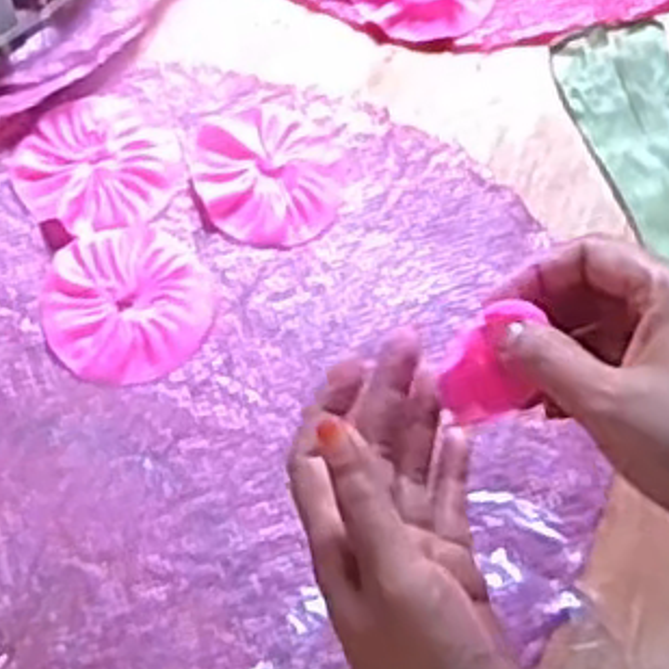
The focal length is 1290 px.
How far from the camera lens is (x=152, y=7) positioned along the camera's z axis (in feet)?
2.165

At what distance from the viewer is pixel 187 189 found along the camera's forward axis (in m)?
0.620

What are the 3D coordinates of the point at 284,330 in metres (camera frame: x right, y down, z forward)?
(-0.023, -0.002, 0.595)

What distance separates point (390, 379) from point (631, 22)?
0.973 feet

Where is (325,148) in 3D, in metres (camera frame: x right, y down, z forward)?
(-0.005, -0.093, 0.637)

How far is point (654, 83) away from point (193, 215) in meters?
0.246

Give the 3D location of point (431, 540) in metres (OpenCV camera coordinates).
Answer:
(0.035, 0.075, 0.480)

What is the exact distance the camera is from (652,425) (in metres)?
0.406

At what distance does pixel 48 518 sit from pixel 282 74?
0.257m

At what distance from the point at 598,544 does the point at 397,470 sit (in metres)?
0.122

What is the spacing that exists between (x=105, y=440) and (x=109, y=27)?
0.728ft

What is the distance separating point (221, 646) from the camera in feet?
1.749

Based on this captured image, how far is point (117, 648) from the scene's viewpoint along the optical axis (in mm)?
530

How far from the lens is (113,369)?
579mm

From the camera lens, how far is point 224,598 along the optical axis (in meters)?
0.542

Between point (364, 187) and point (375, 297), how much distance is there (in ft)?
0.201

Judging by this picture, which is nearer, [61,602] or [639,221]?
[61,602]

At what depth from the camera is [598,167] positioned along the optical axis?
0.641 metres

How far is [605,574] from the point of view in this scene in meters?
0.556

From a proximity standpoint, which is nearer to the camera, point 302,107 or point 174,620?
point 174,620

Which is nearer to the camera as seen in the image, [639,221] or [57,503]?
[57,503]
